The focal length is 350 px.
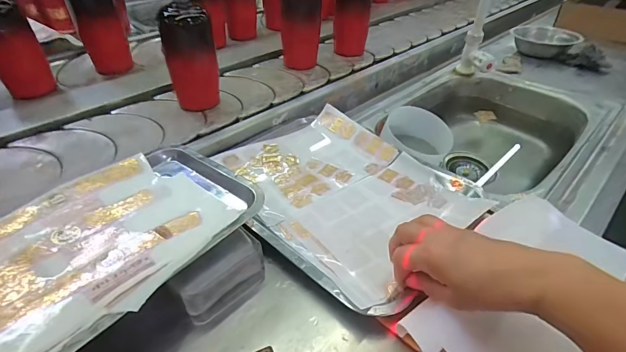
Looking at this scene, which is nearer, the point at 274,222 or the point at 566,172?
the point at 274,222

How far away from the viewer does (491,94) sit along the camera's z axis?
822 mm

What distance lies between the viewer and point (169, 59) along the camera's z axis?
1.869 feet

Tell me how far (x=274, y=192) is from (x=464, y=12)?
98.1cm

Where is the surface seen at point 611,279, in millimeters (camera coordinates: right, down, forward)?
(201, 70, 236)

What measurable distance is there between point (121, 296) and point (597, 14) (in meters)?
1.378

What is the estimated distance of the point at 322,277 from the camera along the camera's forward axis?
14.17 inches

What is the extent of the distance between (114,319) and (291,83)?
1.790 feet

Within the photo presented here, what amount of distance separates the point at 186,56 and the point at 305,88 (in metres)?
0.233

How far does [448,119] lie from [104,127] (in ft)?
2.425

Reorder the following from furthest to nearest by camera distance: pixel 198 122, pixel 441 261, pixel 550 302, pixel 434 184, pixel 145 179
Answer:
pixel 198 122
pixel 434 184
pixel 145 179
pixel 441 261
pixel 550 302

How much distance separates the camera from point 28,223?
1.223 ft

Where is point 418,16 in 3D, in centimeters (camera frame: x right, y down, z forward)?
(33.4, -50.4, 111.2)

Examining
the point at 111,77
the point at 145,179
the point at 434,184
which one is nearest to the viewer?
the point at 145,179

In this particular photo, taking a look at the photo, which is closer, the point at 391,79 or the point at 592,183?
the point at 592,183

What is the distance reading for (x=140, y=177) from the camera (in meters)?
0.439

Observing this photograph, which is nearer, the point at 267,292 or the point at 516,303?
the point at 516,303

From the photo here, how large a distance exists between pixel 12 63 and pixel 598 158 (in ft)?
3.201

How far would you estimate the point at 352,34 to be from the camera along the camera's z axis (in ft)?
2.744

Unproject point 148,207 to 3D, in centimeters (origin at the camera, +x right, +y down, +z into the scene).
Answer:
(-18.9, 3.6, 40.3)

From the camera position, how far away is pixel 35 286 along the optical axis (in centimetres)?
31.7

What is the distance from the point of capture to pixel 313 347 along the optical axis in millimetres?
327

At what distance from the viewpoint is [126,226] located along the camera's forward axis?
15.01 inches
